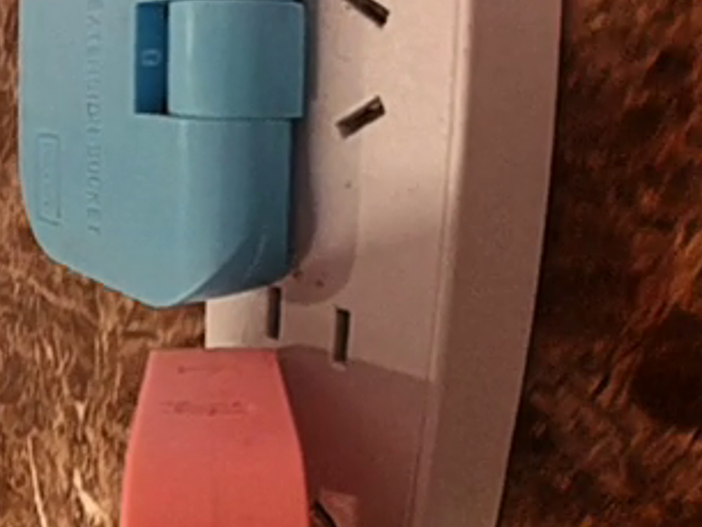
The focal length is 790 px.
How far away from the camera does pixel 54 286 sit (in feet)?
0.689

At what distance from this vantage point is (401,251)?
0.299 feet

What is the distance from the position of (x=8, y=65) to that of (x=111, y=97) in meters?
0.137

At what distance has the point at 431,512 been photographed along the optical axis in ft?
0.318

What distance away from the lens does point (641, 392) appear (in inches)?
4.13

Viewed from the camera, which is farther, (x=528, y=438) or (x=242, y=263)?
(x=528, y=438)

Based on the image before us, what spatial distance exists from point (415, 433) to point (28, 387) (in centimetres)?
17.8

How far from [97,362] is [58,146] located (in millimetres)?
103

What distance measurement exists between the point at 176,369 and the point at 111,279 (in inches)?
0.82

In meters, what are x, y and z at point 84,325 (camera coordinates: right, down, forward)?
(-0.071, 0.017, 0.201)

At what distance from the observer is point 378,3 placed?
88mm

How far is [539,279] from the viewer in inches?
4.46

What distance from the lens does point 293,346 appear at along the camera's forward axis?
104 millimetres

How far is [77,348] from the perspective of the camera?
0.676 ft

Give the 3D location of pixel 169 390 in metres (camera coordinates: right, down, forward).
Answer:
(-0.020, 0.014, 0.087)

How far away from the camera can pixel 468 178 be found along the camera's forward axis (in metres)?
0.087

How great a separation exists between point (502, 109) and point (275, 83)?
2.7 centimetres

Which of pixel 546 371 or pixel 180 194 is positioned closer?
pixel 180 194

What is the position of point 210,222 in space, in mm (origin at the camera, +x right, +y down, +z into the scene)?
(-17, -5, 92)

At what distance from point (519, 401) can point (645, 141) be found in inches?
1.70

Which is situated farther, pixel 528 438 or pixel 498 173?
pixel 528 438
